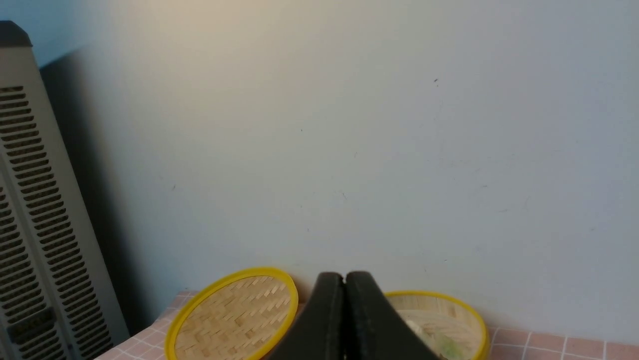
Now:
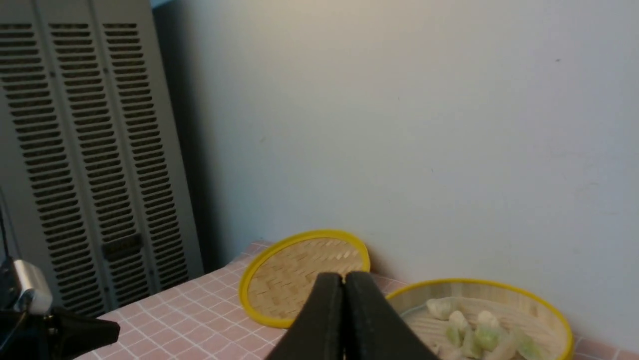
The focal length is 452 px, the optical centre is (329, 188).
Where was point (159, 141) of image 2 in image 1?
[62, 205]
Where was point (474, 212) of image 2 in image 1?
[385, 228]
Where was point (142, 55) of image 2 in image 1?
[32, 118]
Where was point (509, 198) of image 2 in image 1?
[414, 210]
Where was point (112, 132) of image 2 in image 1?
[6, 203]
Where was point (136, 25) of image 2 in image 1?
[22, 87]
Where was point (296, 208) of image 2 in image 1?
[218, 252]
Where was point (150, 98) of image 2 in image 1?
[46, 161]
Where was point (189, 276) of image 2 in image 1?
[113, 342]
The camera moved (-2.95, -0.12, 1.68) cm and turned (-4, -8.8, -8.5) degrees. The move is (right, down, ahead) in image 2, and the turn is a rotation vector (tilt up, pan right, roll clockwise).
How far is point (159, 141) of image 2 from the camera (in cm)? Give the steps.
In image 1: (62, 205)
Lens distortion: small
Without the rotation = (62, 205) rotated by (4, 8.8, 8.5) degrees = (150, 141)
Shift in x = 150 - 159 = -9 px, too small to triangulate
Estimated depth ≈ 119.3 cm
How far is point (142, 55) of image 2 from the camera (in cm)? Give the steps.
In image 1: (32, 118)
Lens distortion: small
Without the rotation = (32, 118) rotated by (4, 8.8, 8.5) degrees = (134, 57)
Shift in x = 134 - 142 = -8 px, too small to triangulate
Estimated depth ≈ 114.9 cm
